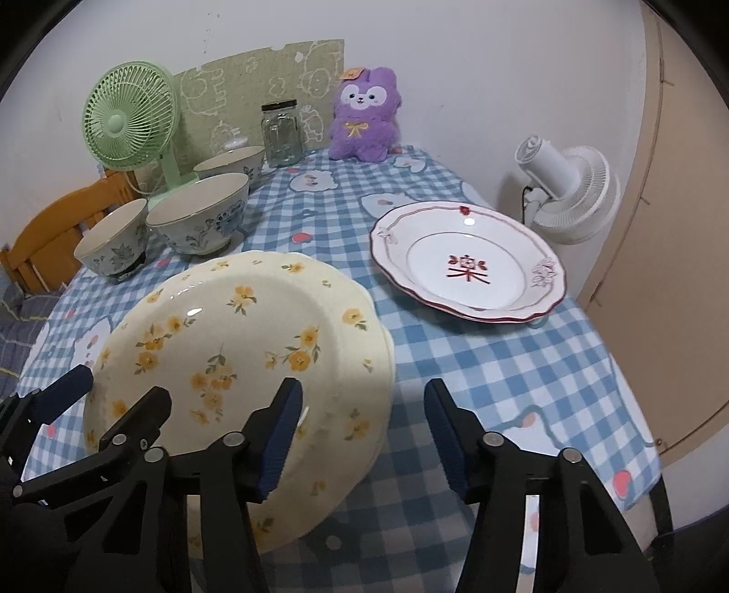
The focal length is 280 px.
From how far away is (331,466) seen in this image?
0.333 ft

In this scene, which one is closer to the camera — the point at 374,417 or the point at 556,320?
the point at 374,417

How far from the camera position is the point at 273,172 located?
0.477 metres

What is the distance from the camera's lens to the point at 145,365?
0.153 meters

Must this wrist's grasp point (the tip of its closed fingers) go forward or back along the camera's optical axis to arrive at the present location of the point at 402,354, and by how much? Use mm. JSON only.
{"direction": "forward", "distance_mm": 58}

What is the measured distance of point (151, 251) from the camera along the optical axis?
30.9cm

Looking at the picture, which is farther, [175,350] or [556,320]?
[556,320]

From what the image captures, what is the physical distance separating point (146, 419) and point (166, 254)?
0.290 metres

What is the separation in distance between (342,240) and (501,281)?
164 mm

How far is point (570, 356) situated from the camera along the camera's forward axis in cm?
17.4

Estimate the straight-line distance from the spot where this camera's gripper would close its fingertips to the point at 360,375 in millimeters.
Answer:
8

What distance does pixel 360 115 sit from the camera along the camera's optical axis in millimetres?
429

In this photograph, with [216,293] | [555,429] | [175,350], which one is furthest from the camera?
[216,293]

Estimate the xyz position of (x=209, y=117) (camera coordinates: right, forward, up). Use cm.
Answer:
(-34.2, 44.5, 44.1)

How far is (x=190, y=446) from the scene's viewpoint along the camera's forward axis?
0.128 metres

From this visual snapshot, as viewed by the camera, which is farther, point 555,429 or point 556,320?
point 556,320

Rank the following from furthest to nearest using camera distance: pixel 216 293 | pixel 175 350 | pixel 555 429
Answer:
pixel 216 293
pixel 175 350
pixel 555 429

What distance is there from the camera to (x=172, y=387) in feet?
0.503

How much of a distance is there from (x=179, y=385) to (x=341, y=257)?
0.181 meters

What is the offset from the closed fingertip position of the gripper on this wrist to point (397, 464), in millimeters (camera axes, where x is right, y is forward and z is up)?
(18, 8, -46)

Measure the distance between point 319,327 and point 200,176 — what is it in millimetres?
355

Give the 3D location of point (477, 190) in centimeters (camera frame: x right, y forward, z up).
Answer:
(32.3, 68.5, 34.4)

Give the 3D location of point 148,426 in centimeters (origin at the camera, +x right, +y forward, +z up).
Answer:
(-9.3, 8.9, -4.9)

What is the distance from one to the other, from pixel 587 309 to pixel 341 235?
1.254 m

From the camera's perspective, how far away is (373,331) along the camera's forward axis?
0.489ft

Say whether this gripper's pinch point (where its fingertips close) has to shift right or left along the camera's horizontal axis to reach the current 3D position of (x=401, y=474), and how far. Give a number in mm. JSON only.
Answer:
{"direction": "right", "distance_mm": 20}

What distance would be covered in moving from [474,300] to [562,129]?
801 mm
